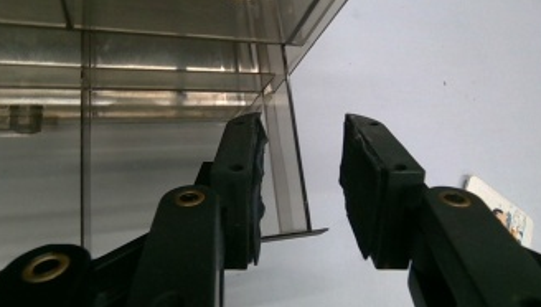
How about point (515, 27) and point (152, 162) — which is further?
point (515, 27)

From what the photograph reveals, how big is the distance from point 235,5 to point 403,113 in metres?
0.162

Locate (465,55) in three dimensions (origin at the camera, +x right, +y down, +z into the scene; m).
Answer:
(0.154, -0.077, 0.275)

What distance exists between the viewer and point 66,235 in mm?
155

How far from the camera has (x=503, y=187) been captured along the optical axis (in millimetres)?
247

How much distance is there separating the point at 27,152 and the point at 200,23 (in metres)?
0.104

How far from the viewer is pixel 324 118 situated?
0.214 meters

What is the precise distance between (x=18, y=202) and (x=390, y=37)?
240 mm

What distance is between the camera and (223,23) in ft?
0.381

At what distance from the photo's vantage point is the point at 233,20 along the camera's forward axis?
0.116 meters

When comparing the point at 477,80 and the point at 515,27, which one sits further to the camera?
the point at 515,27

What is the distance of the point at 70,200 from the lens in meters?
0.159

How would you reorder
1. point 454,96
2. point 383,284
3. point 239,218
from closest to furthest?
1. point 239,218
2. point 383,284
3. point 454,96

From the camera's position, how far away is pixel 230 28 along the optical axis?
0.392ft

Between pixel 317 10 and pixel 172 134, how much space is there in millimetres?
100

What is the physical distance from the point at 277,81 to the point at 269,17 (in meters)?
0.044

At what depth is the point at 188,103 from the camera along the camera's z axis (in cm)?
16.8

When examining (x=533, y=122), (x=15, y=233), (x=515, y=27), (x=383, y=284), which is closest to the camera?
(x=15, y=233)

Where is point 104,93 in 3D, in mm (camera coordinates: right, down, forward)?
(-69, -25, 149)

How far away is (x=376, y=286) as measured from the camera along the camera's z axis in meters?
0.193

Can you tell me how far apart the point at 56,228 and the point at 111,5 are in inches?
4.00

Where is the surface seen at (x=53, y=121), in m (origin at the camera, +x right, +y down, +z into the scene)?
(-0.096, -0.014, 0.160)

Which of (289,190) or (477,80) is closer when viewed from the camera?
(289,190)
